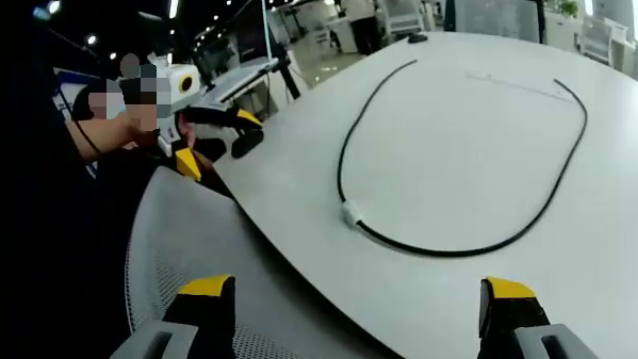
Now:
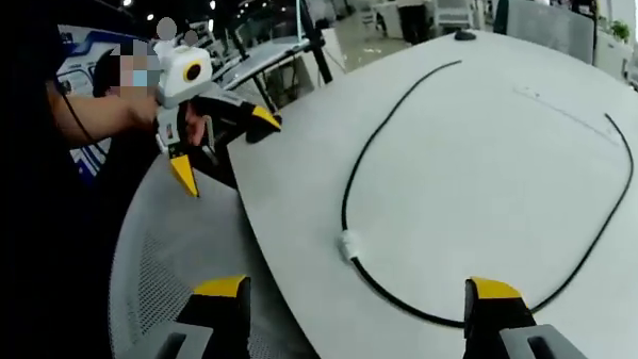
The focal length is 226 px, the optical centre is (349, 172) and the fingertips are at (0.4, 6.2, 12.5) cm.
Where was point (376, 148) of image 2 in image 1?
[356, 138]
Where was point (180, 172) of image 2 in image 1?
[185, 161]
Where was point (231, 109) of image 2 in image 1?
[218, 114]
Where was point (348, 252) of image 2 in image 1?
[353, 217]
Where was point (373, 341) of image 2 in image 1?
[392, 284]
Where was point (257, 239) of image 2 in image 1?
[261, 230]
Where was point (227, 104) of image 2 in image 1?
[214, 111]
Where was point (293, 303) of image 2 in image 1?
[308, 272]
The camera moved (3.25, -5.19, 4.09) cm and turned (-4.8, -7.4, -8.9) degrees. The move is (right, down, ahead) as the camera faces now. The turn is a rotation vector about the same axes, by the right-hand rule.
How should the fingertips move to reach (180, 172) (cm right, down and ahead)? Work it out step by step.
Match in image 1: (185, 161)
Lens distortion: too large to triangulate
Depth by eye ≈ 18.4 cm
Right of the camera ≈ -17.3 cm
Down from the camera ≈ 0.0 cm
From the fingertips = (right, down, depth) − fingertips = (-17.3, 0.0, 18.4) − (0.4, 6.2, 12.5) = (-17.7, -6.2, 5.9) cm
Between the fingers? no
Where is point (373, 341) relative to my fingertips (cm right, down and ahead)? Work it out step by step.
Match in image 1: (392, 284)
Lens distortion: too large to triangulate
Depth by eye ≈ 16.4 cm
Right of the camera ≈ 2.2 cm
Down from the camera ≈ 15.6 cm
From the fingertips = (right, down, depth) − fingertips = (2.2, 15.6, 16.4) − (0.4, 6.2, 12.5) = (1.8, 9.4, 3.9) cm
Between the fingers? no
